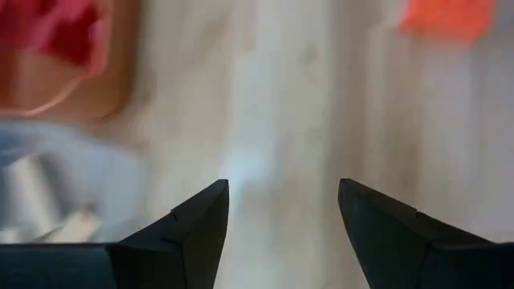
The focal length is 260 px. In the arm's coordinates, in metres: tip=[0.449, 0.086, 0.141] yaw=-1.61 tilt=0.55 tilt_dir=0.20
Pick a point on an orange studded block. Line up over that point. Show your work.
Orange studded block: pixel (455, 19)
Where the gripper would land: (292, 194)
Error right in the image ≈ 0.145 m
Error up in the image ≈ 0.147 m
Image right, in the arm's axes = (cos(yaw), sin(yaw)) = (cos(-1.61), sin(-1.61)) = (-0.039, -0.999)
Image up, in the arm's axes = (-sin(yaw), cos(yaw)) = (0.999, -0.039)
Move = error right · image right + error up · image up = 0.145 · (-0.039, -0.999) + 0.147 · (0.999, -0.039) = (0.141, -0.151) m
Target = tip + move = (0.449, 0.086) + (0.141, -0.151) = (0.590, -0.065) m
Length of the move = √(0.141² + (-0.151)²) = 0.207 m
Already lined up (within 0.02 m)? 0.207 ≥ 0.02, so no
